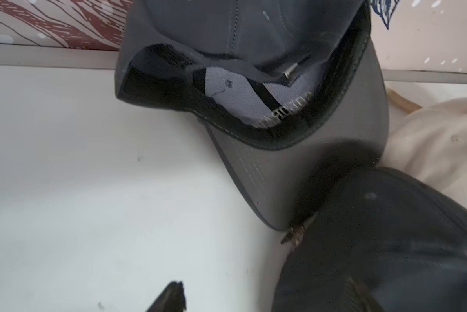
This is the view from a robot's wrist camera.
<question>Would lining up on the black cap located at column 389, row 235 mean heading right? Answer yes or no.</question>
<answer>yes</answer>
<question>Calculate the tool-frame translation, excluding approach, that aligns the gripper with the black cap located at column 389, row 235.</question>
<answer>8.0 centimetres right and 3.5 centimetres down</answer>
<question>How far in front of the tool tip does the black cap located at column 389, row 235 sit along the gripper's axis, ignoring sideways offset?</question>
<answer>5.9 centimetres</answer>
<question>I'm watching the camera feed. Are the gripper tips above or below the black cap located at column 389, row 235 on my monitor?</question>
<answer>below</answer>
